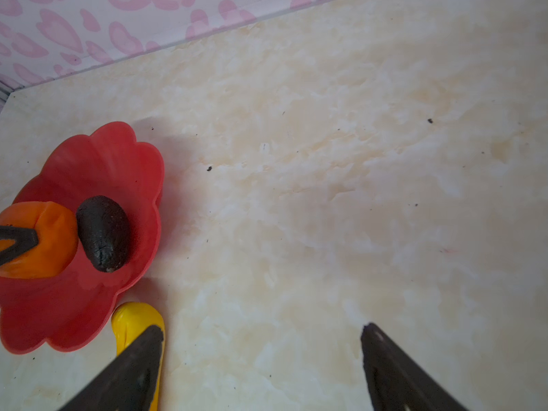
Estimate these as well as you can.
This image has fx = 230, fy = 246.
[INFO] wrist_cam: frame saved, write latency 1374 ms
Prompt: How far into the scene is the yellow oblong fruit at [135, 317], counting from the camera? Roughly is fine.
Response: It's 8 in away.

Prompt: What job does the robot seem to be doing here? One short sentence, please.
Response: It seems to be gathering fruit- or vegetable-like items into a bowl.

Prompt: What is the distance between the camera and the dark avocado at [104, 233]? Roughly is fine.
Response: Estimated at 10 in.

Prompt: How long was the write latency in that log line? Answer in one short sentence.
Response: The write latency was 1374 ms.

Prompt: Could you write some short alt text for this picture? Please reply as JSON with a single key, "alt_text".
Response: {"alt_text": "A red scalloped bowl holding an orange item and a dark oval one, with a yellow item beside it on a cream marbled surface and black gripper fingers in front."}

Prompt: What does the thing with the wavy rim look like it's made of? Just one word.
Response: Plastic

